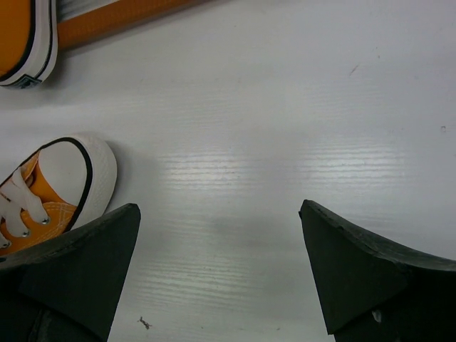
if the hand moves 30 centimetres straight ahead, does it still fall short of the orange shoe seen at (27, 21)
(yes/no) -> no
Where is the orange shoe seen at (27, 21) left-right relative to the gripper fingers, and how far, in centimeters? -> left: 16.0
